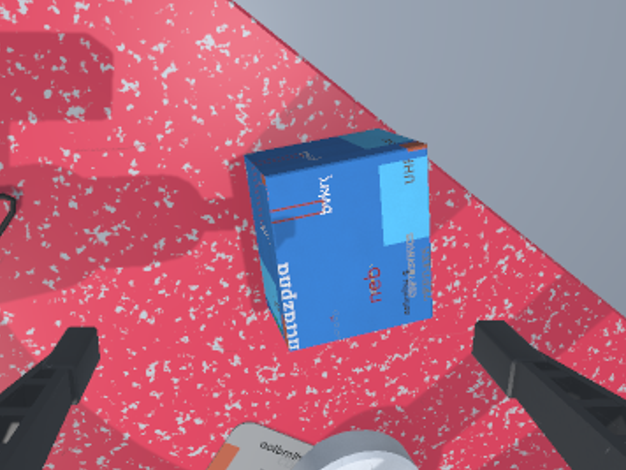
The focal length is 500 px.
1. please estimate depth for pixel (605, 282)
53.4 in from the camera.
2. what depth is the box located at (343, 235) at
8.8 in from the camera.
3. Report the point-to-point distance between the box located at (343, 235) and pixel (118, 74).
The distance is about 4.9 in.
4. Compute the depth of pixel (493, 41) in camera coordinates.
Approximately 41.0 in.
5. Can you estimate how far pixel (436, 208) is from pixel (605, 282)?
48.8 in
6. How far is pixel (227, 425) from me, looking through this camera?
11.8 in from the camera.
